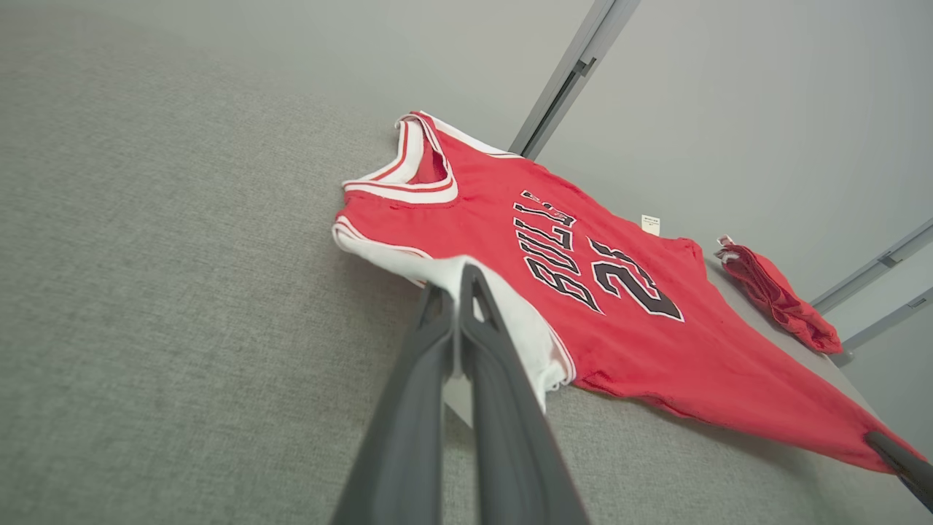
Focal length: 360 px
Q: longest dimension the garment located at <766, 285>
A: about 207 millimetres
Q: 80 millimetres wide hole, the garment located at <766, 285> pass or not
A: yes
Q: Guess how far the garment located at <766, 285> is from the lens.
A: about 473 millimetres
